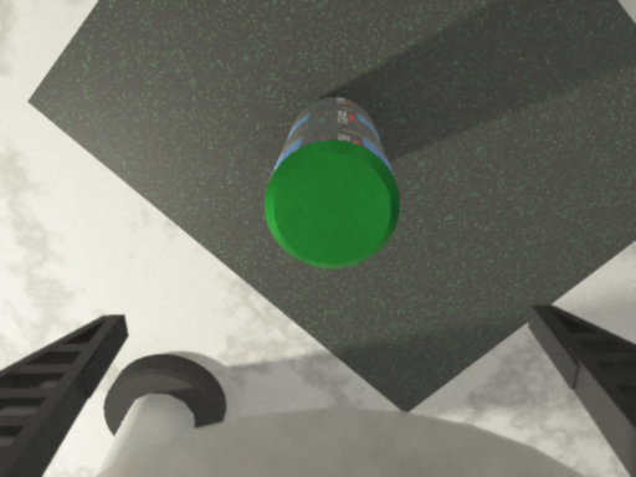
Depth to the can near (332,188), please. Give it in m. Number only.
0.193
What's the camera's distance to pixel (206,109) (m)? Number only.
0.316
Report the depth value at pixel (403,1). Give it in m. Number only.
0.289
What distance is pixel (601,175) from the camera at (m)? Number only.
0.323
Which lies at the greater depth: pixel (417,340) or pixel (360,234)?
pixel (417,340)
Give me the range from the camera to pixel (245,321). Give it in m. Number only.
0.374
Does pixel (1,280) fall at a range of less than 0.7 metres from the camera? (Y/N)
Y
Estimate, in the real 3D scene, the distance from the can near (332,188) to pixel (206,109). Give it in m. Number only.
0.155
